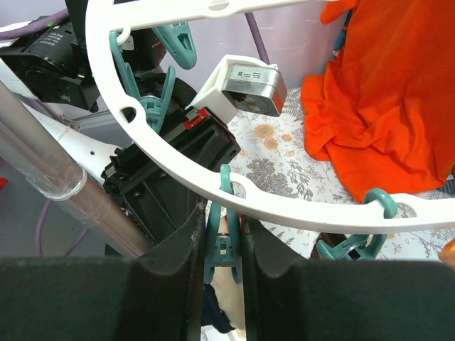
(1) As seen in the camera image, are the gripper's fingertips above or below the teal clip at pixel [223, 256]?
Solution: Above
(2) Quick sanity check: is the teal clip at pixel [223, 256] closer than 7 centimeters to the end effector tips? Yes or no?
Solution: Yes
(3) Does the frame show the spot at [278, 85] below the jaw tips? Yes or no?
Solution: No
